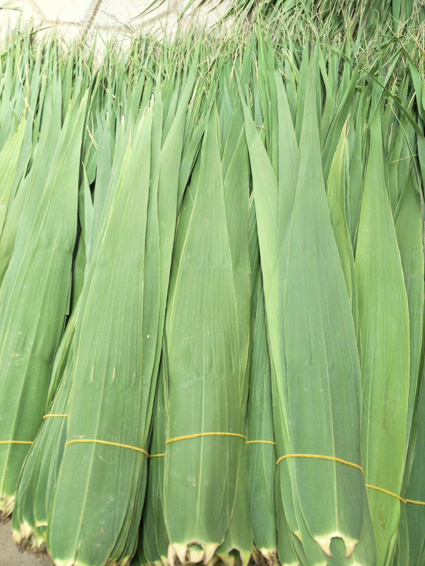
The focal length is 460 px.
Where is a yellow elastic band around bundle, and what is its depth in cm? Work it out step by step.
Pixel: (320, 457)
Edge pixels: (280, 456), (361, 466)
Size in the image = √((361 - 280)² + (466 - 456)²) = 82 px
Physical size ≈ 8.5 cm
Distance = focal length × physical size / size in the image = 460 × 8.5 / 82 = 47.7 cm
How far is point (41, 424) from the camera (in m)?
0.585
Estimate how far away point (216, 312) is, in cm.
56.4
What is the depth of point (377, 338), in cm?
56.9
